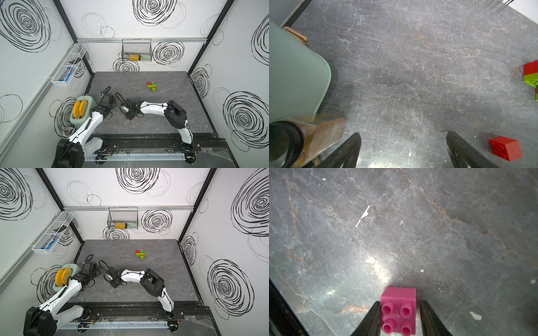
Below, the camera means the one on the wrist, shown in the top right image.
Prompt: How far left or right should I steer the arm to line up with the loose red brick near (505, 148)?
[1] right 22 cm [2] left 22 cm
Response: 1

Prompt: The loose red brick near (505, 148): still ahead of the fingertips after they advance 4.5 cm in the direction they face?
[1] No [2] Yes
Response: 2

